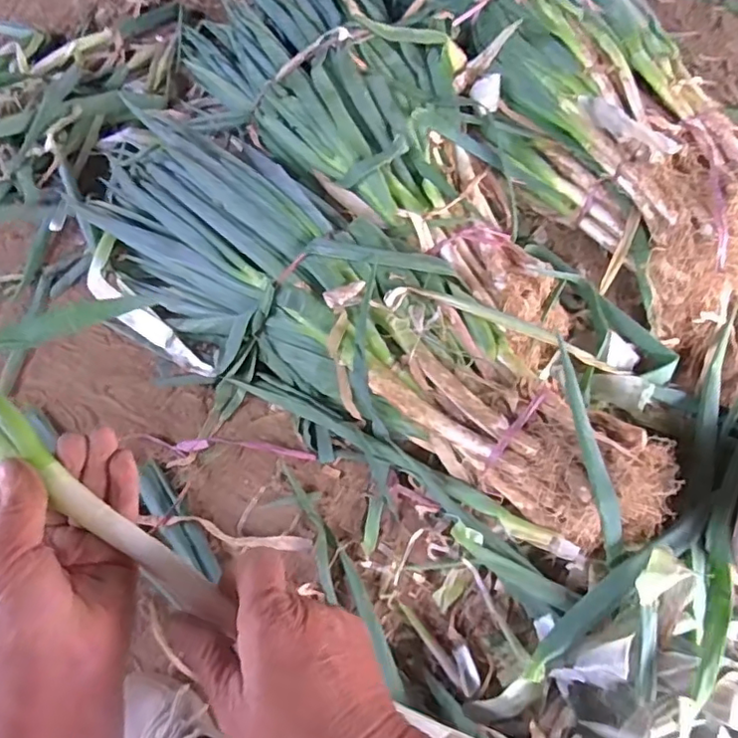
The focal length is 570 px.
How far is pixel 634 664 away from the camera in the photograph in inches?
24.86

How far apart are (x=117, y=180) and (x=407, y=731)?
3.615 ft

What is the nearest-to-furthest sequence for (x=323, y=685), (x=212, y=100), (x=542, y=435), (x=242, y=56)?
1. (x=323, y=685)
2. (x=542, y=435)
3. (x=242, y=56)
4. (x=212, y=100)

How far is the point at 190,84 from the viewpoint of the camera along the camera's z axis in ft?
4.376

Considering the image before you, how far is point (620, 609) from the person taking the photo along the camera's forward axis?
2.257 feet

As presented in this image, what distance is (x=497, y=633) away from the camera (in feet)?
2.330

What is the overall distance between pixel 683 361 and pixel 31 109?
134.9 cm

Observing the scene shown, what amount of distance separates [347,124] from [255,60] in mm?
302

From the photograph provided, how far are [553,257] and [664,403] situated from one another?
30.5cm

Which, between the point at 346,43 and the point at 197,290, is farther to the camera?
the point at 346,43

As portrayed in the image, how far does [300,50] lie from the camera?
1.095 metres

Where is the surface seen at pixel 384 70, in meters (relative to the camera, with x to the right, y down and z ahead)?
(0.028, -0.538, 1.035)

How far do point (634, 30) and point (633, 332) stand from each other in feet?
1.633

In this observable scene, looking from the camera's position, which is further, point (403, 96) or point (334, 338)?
point (403, 96)

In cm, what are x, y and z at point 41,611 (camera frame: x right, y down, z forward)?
(-14.4, 10.7, 25.3)

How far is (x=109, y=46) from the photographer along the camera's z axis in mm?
1422

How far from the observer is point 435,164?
3.202 ft

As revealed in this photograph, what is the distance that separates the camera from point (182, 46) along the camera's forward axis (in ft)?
4.448

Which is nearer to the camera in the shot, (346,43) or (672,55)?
(672,55)

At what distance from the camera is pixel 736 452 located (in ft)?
2.592

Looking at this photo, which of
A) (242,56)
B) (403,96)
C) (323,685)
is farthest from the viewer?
(242,56)

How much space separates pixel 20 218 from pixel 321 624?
1.182 meters

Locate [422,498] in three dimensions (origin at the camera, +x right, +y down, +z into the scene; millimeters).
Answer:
(74, 180, 797)
